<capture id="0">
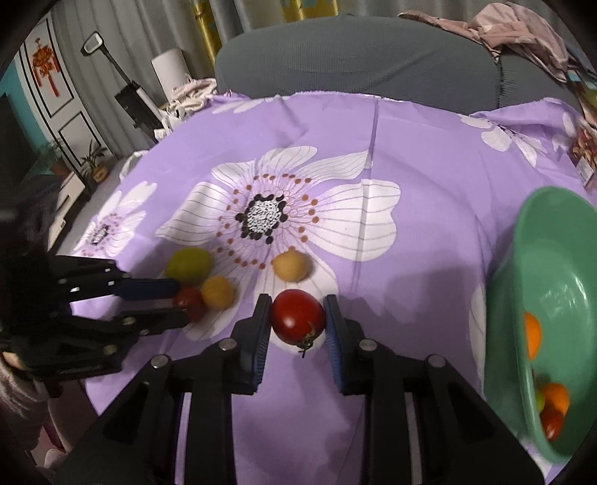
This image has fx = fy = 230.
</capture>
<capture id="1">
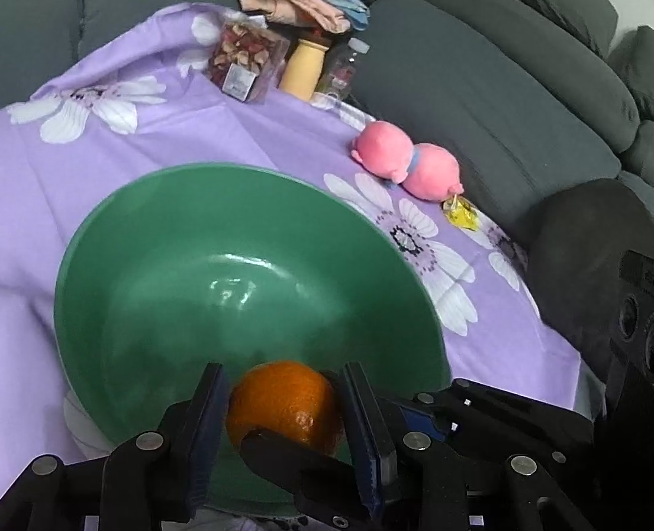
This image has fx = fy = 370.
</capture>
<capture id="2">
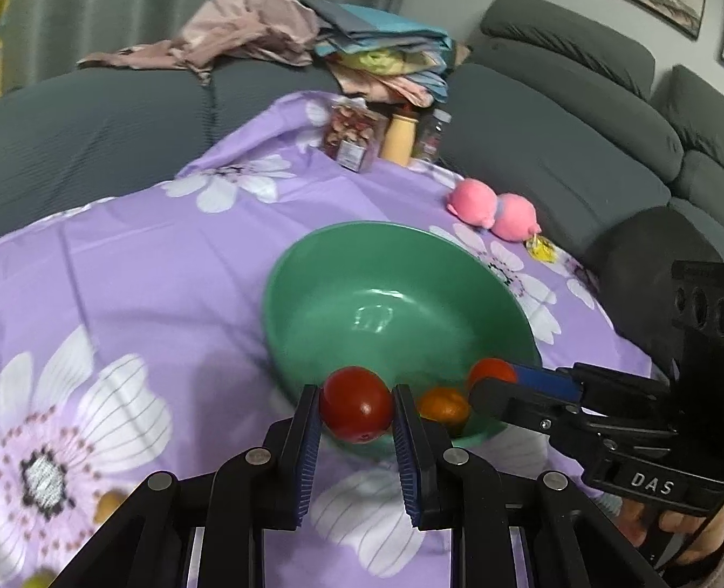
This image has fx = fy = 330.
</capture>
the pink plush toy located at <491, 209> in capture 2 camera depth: 55 cm
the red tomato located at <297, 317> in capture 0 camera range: 10 cm
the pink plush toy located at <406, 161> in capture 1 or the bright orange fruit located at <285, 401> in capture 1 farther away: the pink plush toy
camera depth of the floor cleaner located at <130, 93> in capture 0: 79 cm
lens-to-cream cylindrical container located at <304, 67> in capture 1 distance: 61 cm
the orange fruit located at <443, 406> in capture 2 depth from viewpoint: 22 cm
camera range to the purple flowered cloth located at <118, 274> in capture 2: 28 cm
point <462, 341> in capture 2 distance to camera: 31 cm
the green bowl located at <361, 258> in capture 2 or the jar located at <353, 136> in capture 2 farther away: the jar
